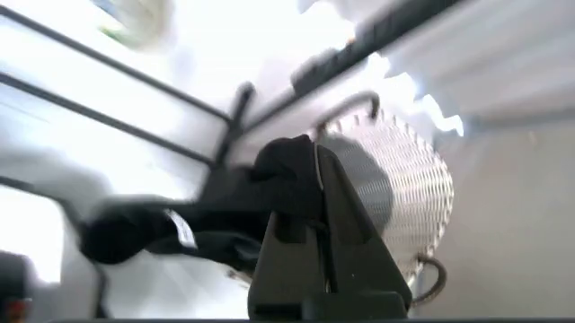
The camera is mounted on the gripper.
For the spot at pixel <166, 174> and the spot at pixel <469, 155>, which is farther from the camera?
the spot at pixel <469, 155>

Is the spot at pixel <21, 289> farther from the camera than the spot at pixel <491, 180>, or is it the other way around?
the spot at pixel <491, 180>

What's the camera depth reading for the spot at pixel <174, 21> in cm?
87.1 centimetres

